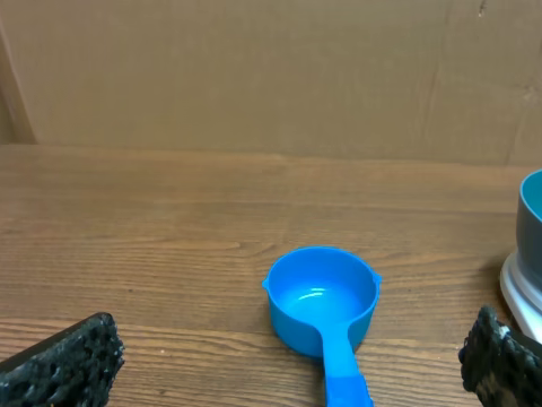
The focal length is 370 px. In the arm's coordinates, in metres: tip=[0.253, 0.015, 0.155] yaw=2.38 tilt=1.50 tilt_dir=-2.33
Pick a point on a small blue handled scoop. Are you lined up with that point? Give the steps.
Small blue handled scoop: pixel (322, 302)
Spot straight below the gripper: below the picture
Gap right in the picture ~ 0.024 m
Gap up in the picture ~ 0.167 m
Picture right, in the arm's axes = (cos(yaw), sin(yaw)) = (cos(2.38), sin(2.38)) = (-0.724, 0.690)
Picture up, in the arm's axes = (-sin(yaw), cos(yaw)) = (-0.690, -0.724)
Move = gap right * picture right + gap up * picture up = 0.024 * (-0.724, 0.690) + 0.167 * (-0.690, -0.724) = (-0.133, -0.104) m
Goal = tip + move = (0.253, 0.015) + (-0.133, -0.104) = (0.120, -0.089) m
Length of the move = sqrt((-0.133)**2 + (-0.104)**2) = 0.169 m
Lined up (within 0.02 m)? 0.169 >= 0.02, so no
